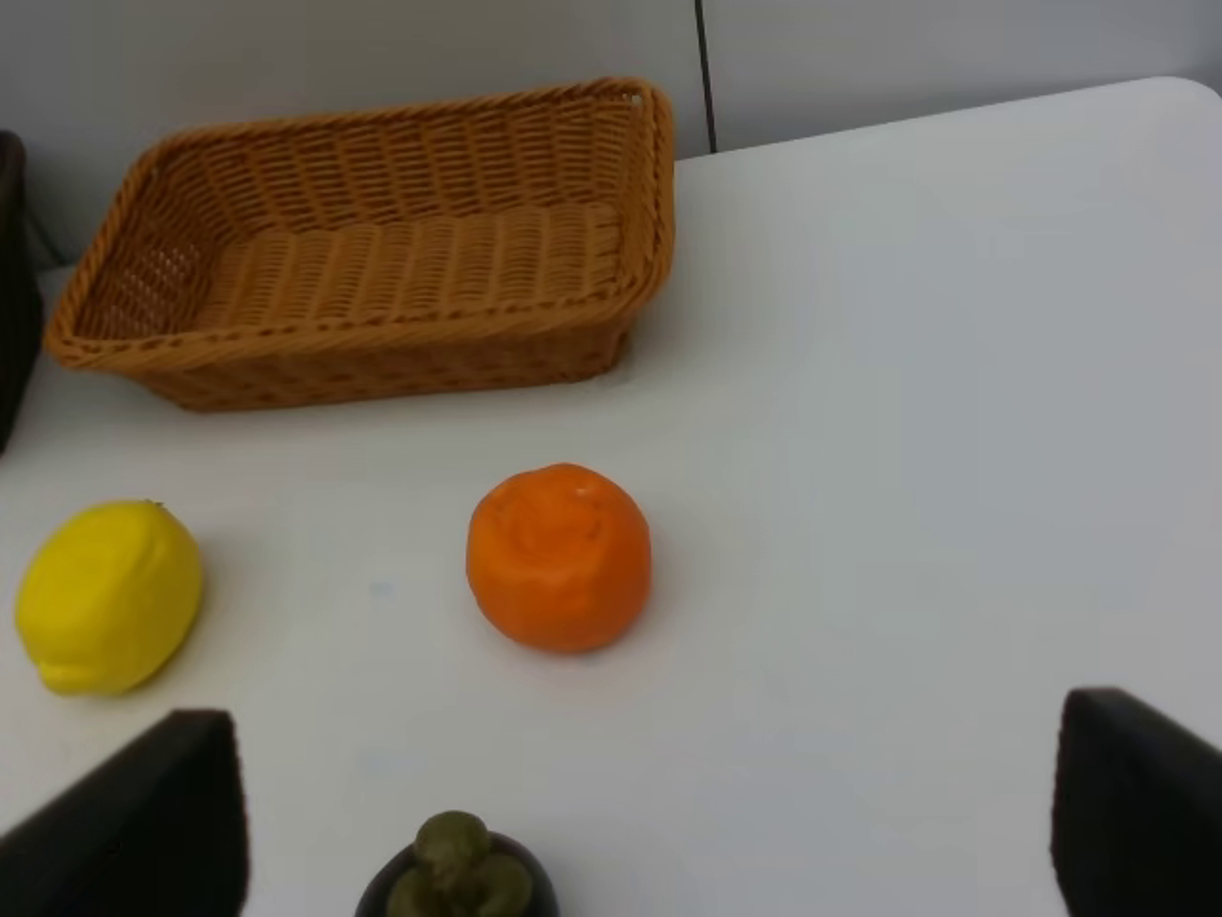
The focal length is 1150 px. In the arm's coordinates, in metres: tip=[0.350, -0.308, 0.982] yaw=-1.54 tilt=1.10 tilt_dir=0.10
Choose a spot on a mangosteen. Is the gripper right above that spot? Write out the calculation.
Mangosteen: at (461, 870)
Going straight down, the gripper lands: below the picture
Offset right in the picture ≈ -0.079 m
Offset up in the picture ≈ 0.073 m
Picture right, in the arm's axes = (cos(yaw), sin(yaw)) = (cos(-1.54), sin(-1.54)) = (0.031, -1.000)
Picture up, in the arm's axes = (-sin(yaw), cos(yaw)) = (1.000, 0.031)
Move = offset right × picture right + offset up × picture up = -0.079 × (0.031, -1.000) + 0.073 × (1.000, 0.031) = (0.071, 0.081) m
Target = tip + move = (0.350, -0.308) + (0.071, 0.081) = (0.421, -0.227) m
Length of the move = √(0.071² + 0.081²) = 0.108 m
Lined up (within 0.02 m)? 0.108 ≥ 0.02, so no
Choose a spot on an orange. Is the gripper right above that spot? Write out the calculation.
Orange: at (558, 554)
Going straight down, the gripper lands: below the picture
Offset right in the picture ≈ -0.054 m
Offset up in the picture ≈ 0.191 m
Picture right, in the arm's axes = (cos(yaw), sin(yaw)) = (cos(-1.54), sin(-1.54)) = (0.031, -1.000)
Picture up, in the arm's axes = (-sin(yaw), cos(yaw)) = (1.000, 0.031)
Move = offset right × picture right + offset up × picture up = -0.054 × (0.031, -1.000) + 0.191 × (1.000, 0.031) = (0.189, 0.060) m
Target = tip + move = (0.350, -0.308) + (0.189, 0.060) = (0.539, -0.248) m
Length of the move = √(0.189² + 0.060²) = 0.198 m
Lined up (within 0.02 m)? 0.198 ≥ 0.02, so no
